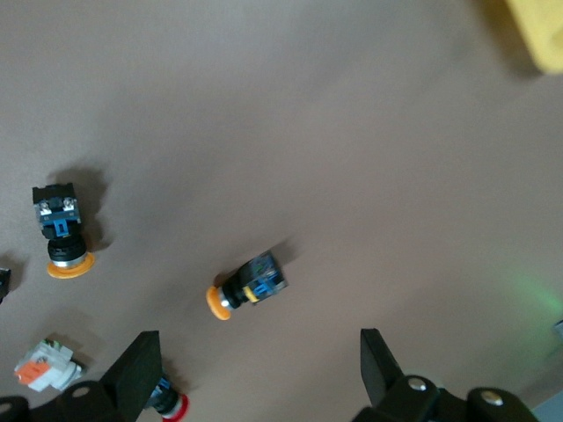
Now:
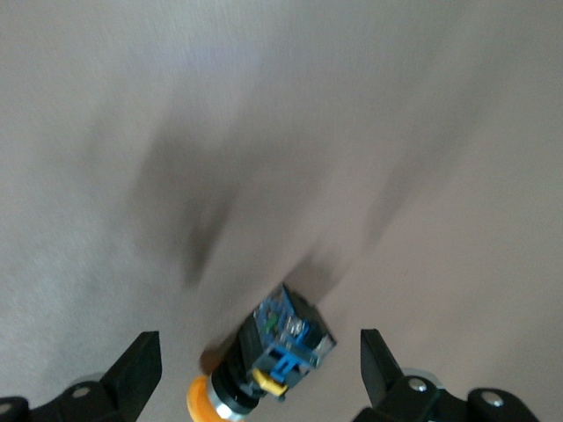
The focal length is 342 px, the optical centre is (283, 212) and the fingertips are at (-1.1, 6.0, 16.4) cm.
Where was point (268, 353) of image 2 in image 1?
[254, 281]
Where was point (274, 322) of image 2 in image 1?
[260, 268]
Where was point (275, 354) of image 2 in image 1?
[257, 282]
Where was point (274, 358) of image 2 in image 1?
[256, 284]
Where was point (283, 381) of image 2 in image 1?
[258, 296]
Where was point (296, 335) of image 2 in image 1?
[270, 276]
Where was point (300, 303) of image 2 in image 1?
[275, 262]
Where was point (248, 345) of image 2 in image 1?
[244, 275]
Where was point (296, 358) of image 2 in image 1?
[266, 286]
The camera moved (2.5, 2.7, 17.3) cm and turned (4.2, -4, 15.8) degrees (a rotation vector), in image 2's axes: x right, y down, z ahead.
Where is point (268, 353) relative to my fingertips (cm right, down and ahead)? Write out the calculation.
Same point in image 1: (254, 281)
Lens distortion: small
Corrected for the turn = (254, 281) rotated by (-4.2, 4, -15.8) degrees = (301, 309)
Parallax in y = 309 - 353 = -44 px
Pixels from centre = 309 - 212 = 97 px
Depth = (focal length * move down - pixels from centre * move ahead) / parallax = (342 * 2.7 - 97 * 17.3) / (-44) = (923.4 - 1678.1) / (-44) = -754.7 / (-44) = 17.2 cm
Right of the camera = (x - centre x) * depth / focal length = (268 - 283) * 17.2 / 342 = -0.8 cm
Down from the camera = (y - centre y) * depth / focal length = (353 - 212) * 17.2 / 342 = 7.1 cm
Offset = (right, down, depth) - fingertips = (-0.8, 7.1, 17.2) - (-1.1, 6.0, 16.4) = (0.3, 1.1, 0.8) cm
Between the fingers? maybe
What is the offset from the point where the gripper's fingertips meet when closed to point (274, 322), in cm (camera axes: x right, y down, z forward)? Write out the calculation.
Same point in image 1: (260, 268)
Lens distortion: small
Corrected for the turn = (260, 268) rotated by (-4.2, 4, -15.8) degrees = (303, 295)
Parallax in x = 303 - 274 = 29 px
Pixels from centre = 303 - 283 = 20 px
Depth = (focal length * move right - pixels from centre * move ahead) / parallax = (342 * 2.5 - 20 * 17.3) / 29 = (855 - 346) / 29 = 509 / 29 = 17.6 cm
Right of the camera = (x - centre x) * depth / focal length = (274 - 283) * 17.6 / 342 = -0.5 cm
Down from the camera = (y - centre y) * depth / focal length = (322 - 212) * 17.6 / 342 = 5.7 cm
Offset = (right, down, depth) - fingertips = (-0.5, 5.7, 17.6) - (-1.1, 6.0, 16.4) = (0.6, -0.3, 1.2) cm
Between the fingers? maybe
